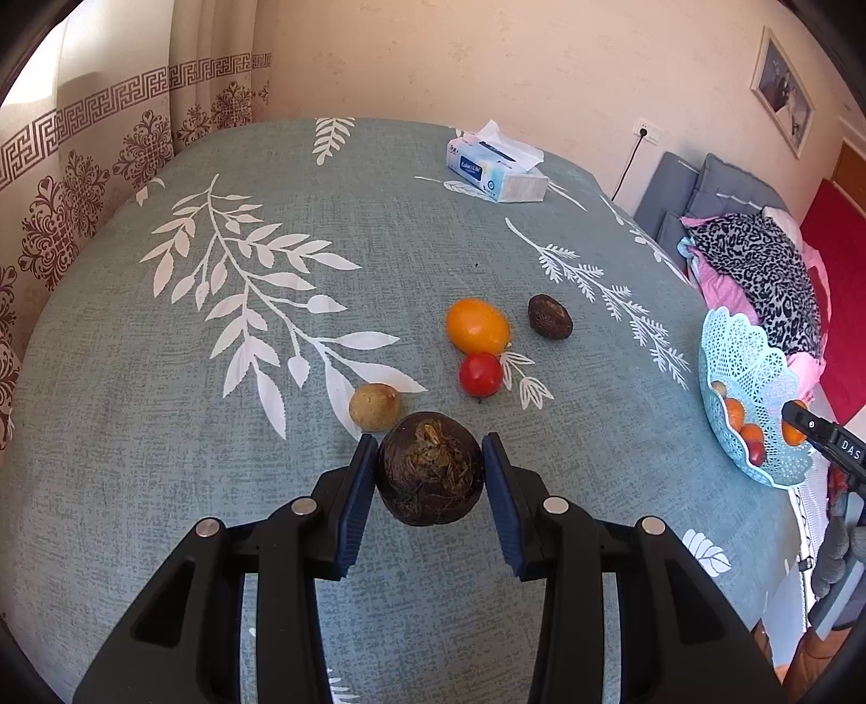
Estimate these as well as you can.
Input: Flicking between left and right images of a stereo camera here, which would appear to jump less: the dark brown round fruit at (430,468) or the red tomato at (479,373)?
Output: the red tomato
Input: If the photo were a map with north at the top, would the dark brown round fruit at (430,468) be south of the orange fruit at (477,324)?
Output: yes
